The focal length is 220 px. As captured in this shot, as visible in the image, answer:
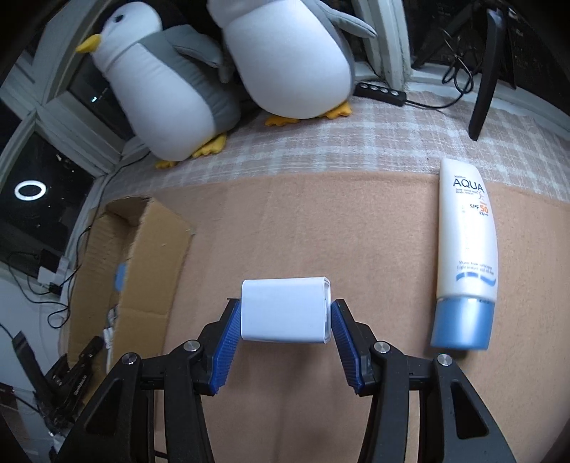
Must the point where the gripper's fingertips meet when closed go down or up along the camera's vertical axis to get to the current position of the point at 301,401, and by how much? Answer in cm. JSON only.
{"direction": "down", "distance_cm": 7.2}

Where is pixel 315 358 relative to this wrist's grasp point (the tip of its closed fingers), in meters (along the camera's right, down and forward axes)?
(0.019, 0.040, 0.007)

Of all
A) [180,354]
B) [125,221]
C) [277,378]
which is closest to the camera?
[180,354]

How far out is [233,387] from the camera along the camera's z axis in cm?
14.7

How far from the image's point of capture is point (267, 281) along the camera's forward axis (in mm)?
115

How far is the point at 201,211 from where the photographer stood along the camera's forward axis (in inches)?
9.08

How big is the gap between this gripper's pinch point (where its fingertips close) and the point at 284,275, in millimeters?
41

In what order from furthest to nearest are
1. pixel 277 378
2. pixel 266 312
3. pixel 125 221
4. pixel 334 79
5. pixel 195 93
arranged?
1. pixel 125 221
2. pixel 195 93
3. pixel 334 79
4. pixel 277 378
5. pixel 266 312

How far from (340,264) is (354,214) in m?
0.041

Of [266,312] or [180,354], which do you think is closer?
[180,354]

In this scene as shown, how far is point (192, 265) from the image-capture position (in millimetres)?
206

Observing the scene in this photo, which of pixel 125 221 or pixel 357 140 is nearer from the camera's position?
pixel 357 140

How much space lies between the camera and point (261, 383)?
5.58 inches

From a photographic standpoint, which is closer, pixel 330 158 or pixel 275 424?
pixel 275 424

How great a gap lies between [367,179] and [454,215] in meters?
0.080

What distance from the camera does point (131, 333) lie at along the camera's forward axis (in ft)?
0.476

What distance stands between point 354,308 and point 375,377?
8.2cm

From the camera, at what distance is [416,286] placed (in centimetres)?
12.9

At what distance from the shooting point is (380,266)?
14.4 cm

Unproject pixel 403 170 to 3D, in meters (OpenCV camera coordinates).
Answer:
(0.102, -0.067, 0.164)

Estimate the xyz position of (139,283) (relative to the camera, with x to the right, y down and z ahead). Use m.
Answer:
(-0.126, 0.031, 0.157)

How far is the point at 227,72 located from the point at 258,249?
8.60 inches

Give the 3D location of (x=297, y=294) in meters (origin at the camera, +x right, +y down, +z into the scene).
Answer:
(0.006, 0.024, 0.108)

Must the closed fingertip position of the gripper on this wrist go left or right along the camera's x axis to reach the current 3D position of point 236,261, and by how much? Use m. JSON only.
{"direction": "left", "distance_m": 0.045}

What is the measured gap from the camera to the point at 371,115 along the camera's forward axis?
0.200m

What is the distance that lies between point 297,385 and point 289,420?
3.0 centimetres

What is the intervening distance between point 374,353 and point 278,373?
0.318 feet
